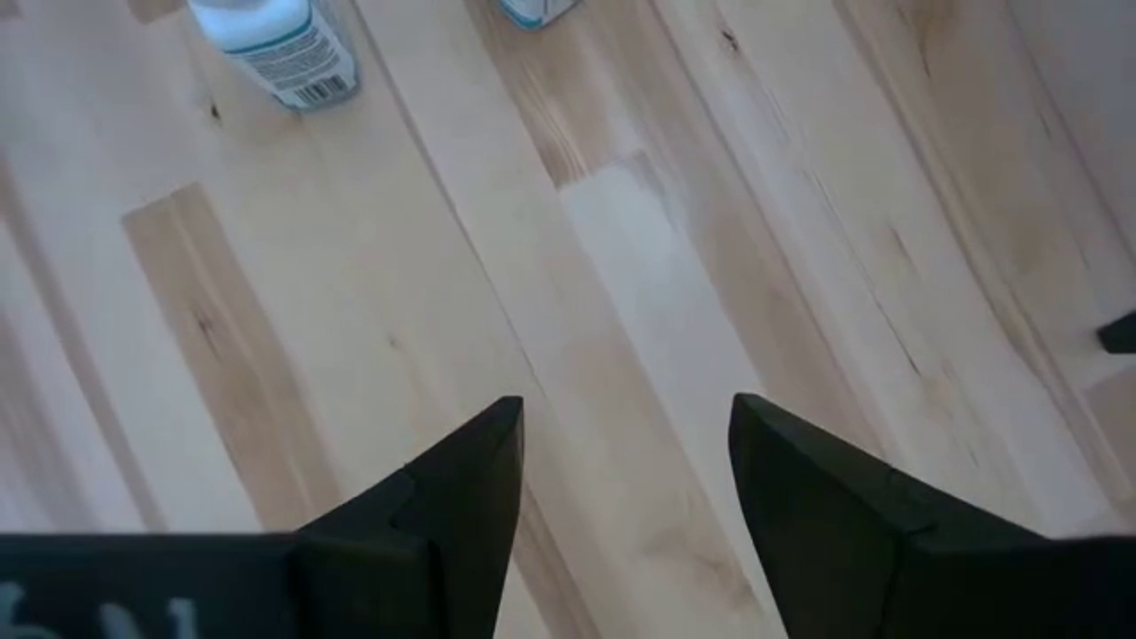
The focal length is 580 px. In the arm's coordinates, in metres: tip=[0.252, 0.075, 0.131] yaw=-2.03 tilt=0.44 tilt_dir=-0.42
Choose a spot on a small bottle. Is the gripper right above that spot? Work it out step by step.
Small bottle: at (277, 36)
Going straight down, the gripper lands at: (606, 394)
Gap right in the image ~ -0.116 m
Gap up in the image ~ 0.126 m
Image right, in the arm's axes = (cos(yaw), sin(yaw)) = (cos(-2.03), sin(-2.03)) = (-0.443, -0.896)
Image up, in the arm's axes = (-sin(yaw), cos(yaw)) = (0.896, -0.443)
Move = gap right * image right + gap up * image up = -0.116 * (-0.443, -0.896) + 0.126 * (0.896, -0.443) = (0.164, 0.048) m
New position = tip + move = (0.252, 0.075) + (0.164, 0.048) = (0.416, 0.123) m
Distance to move = sqrt(0.164**2 + 0.048**2) = 0.171 m
Lined up (within 0.02 m)? 0.171 >= 0.02, so no
